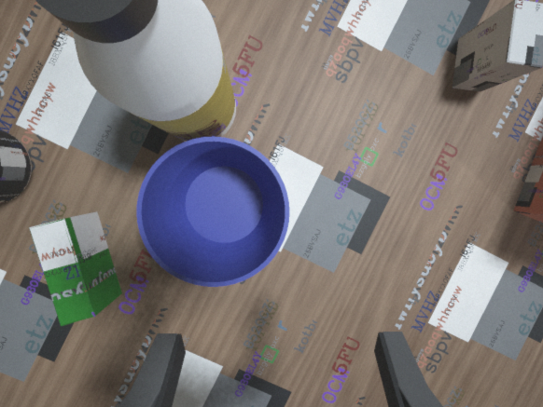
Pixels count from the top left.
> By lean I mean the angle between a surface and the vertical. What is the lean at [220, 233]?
approx. 90 degrees
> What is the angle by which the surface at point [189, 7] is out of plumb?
approx. 23 degrees
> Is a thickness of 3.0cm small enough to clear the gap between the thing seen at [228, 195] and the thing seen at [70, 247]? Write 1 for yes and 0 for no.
1
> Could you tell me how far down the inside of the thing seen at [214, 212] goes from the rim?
approx. 6.0cm
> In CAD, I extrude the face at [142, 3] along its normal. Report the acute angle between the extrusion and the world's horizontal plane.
approx. 0 degrees
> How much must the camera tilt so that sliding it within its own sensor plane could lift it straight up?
approx. 85 degrees
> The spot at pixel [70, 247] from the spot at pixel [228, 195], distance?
approx. 10.5cm
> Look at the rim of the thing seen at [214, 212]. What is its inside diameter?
approx. 8.2cm
